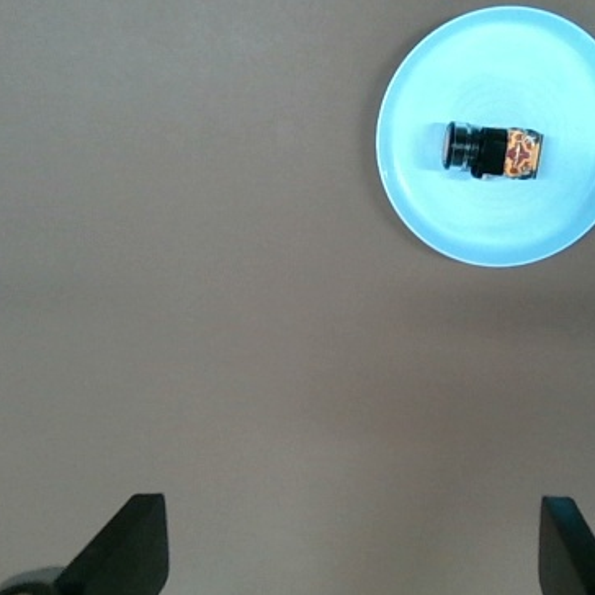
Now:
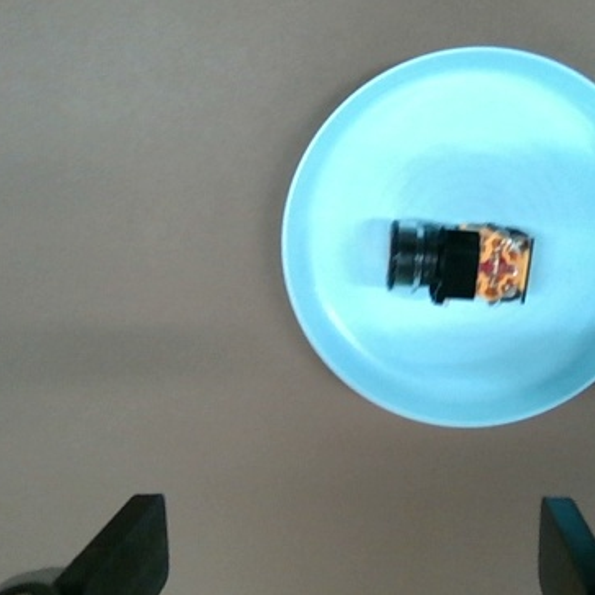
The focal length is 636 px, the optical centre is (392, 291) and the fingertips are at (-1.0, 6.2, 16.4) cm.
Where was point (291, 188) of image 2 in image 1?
[384, 100]
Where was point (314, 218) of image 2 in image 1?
[396, 122]
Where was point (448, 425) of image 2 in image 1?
[484, 265]
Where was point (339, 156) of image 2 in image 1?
[414, 79]
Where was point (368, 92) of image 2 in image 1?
[436, 36]
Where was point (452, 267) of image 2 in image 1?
[489, 153]
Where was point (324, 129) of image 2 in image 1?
[406, 60]
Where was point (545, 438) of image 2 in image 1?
[546, 283]
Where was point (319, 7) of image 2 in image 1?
out of view
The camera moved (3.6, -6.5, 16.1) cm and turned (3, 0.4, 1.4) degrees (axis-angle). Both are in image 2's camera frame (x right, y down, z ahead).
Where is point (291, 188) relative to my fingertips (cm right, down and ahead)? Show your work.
Same point in image 1: (384, 100)
Lens distortion: small
With the camera's turn undone = (384, 100) rotated by (-3, -0.4, -1.4) degrees = (376, 136)
Disparity in x = 376 - 291 = 85 px
Pixels from centre = 376 - 392 = -16 px
Depth = (focal length · move right - pixels from centre · move ahead) / disparity = (636 · 3.6 - (-16) · 16.1) / 85 = (2289.6 - (-257.6)) / 85 = 2547.2 / 85 = 30.0 cm
Right of the camera = (x - centre x) · depth / focal length = (291 - 392) · 30.0 / 636 = -4.8 cm
Down from the camera = (y - centre y) · depth / focal length = (188 - 291) · 30.0 / 636 = -4.9 cm
Offset = (right, down, depth) - fingertips = (-4.8, -4.9, 30.0) - (-1.0, 6.2, 16.4) = (-3.8, -11.1, 13.6) cm
Between the fingers? no
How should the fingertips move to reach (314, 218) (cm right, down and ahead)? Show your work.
Same point in image 1: (396, 122)
Lens distortion: small
With the camera's turn undone = (396, 122) rotated by (-3, -0.4, -1.4) degrees = (388, 157)
Disparity in x = 388 - 314 = 74 px
Pixels from centre = 388 - 392 = -4 px
Depth = (focal length · move right - pixels from centre · move ahead) / disparity = (636 · 3.6 - (-4) · 16.1) / 74 = (2289.6 - (-64.4)) / 74 = 2354 / 74 = 31.8 cm
Right of the camera = (x - centre x) · depth / focal length = (314 - 392) · 31.8 / 636 = -3.9 cm
Down from the camera = (y - centre y) · depth / focal length = (218 - 291) · 31.8 / 636 = -3.7 cm
Offset = (right, down, depth) - fingertips = (-3.9, -3.7, 31.8) - (-1.0, 6.2, 16.4) = (-2.9, -9.9, 15.4) cm
Between the fingers? no
